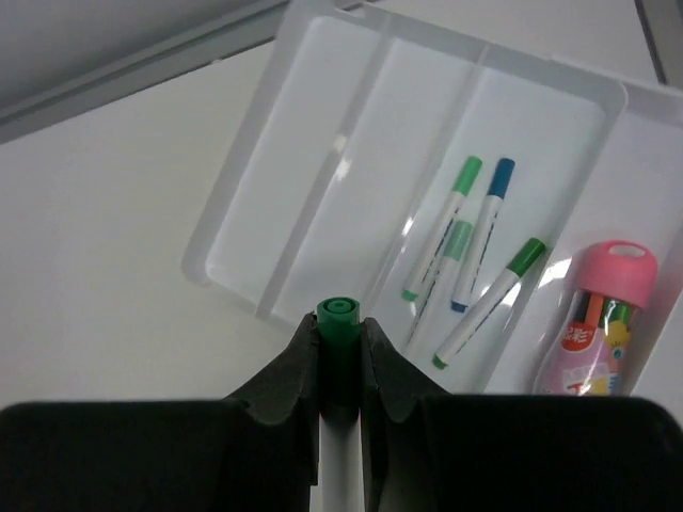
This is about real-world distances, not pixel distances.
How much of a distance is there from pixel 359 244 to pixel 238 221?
11.4 cm

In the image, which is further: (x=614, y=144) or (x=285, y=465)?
(x=614, y=144)

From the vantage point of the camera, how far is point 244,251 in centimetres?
37.6

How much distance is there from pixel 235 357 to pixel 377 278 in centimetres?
14.9

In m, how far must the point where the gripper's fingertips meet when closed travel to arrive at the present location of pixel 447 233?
0.202

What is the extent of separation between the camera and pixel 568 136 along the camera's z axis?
0.313m

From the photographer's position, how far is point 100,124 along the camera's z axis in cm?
42.4

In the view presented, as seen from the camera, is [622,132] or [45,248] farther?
[45,248]

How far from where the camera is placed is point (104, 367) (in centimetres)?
41.0

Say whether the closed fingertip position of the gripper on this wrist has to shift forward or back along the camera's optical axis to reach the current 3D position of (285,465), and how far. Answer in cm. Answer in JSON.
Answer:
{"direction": "back", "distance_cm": 9.4}

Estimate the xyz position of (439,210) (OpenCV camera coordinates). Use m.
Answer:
(0.071, -0.040, 0.334)

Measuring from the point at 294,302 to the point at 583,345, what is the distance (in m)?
0.221

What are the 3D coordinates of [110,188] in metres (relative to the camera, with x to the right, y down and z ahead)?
(-0.239, -0.073, 0.417)

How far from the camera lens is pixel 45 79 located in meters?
0.454

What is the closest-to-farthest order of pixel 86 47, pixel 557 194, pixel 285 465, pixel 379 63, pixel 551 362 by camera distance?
pixel 285 465 → pixel 551 362 → pixel 557 194 → pixel 379 63 → pixel 86 47

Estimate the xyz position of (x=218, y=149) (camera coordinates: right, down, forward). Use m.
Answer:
(-0.122, -0.104, 0.389)

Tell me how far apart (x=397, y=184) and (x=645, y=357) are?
210 millimetres

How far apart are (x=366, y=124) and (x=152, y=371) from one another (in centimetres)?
30.2

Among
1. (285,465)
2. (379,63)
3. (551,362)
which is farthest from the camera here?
(379,63)

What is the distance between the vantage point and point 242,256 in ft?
1.235

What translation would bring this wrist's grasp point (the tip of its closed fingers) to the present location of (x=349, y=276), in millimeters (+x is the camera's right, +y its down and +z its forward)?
(3, -9, 201)

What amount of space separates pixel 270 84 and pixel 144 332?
0.258 meters

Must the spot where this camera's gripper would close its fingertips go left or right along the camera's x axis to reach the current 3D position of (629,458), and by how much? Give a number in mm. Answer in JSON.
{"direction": "right", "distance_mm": 24}

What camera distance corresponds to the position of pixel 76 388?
0.418 metres

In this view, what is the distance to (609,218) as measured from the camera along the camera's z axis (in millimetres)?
305

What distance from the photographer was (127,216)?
1.348 ft

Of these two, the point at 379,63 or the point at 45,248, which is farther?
the point at 45,248
